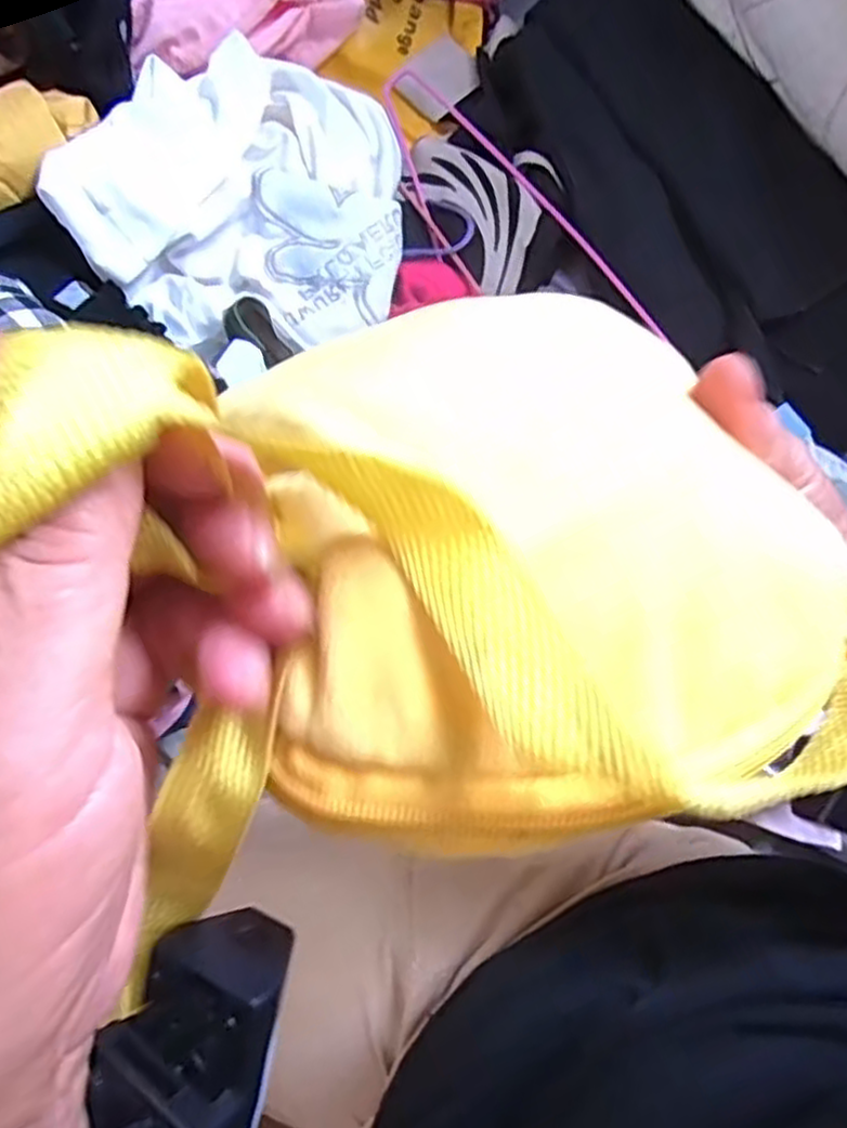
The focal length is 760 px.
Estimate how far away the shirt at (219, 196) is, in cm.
60.6
